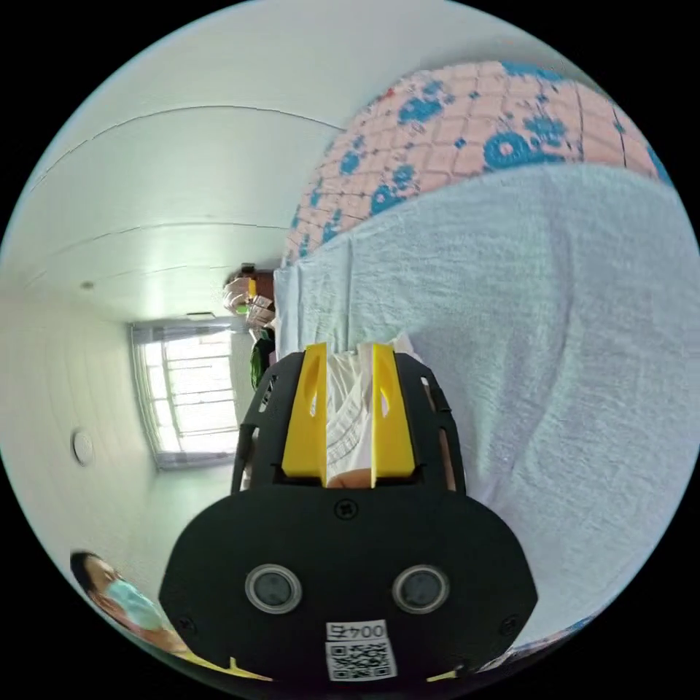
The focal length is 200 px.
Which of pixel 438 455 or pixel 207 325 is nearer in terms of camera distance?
pixel 438 455

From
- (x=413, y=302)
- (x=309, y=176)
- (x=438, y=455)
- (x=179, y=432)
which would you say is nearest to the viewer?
(x=438, y=455)

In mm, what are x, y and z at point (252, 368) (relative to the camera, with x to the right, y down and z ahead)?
(-989, 123, 1886)

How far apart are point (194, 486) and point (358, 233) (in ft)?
14.208

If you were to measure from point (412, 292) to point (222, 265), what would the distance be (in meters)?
1.395

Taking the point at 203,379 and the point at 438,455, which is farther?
the point at 203,379

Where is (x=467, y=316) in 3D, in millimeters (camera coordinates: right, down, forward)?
(116, -39, 184)

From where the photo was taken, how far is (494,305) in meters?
0.158

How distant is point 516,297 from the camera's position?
13.8cm

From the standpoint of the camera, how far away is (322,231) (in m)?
0.460

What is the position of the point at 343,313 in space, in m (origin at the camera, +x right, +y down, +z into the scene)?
(-0.018, -0.083, 0.397)

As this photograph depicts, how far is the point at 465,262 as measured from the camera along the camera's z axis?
0.577 feet

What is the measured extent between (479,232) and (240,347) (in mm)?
3847

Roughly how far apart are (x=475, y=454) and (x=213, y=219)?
3.579 feet

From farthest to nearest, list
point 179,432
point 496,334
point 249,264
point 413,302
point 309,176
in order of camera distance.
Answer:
point 179,432
point 249,264
point 309,176
point 413,302
point 496,334

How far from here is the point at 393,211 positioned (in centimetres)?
24.6

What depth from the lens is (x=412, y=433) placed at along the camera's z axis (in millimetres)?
70

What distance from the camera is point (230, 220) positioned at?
0.679 metres

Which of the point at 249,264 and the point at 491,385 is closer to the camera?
the point at 491,385

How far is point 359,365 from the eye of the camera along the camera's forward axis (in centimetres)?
33.4

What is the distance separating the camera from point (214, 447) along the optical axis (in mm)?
3224

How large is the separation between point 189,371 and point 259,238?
129.56 inches

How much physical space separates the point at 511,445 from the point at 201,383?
4.127 m
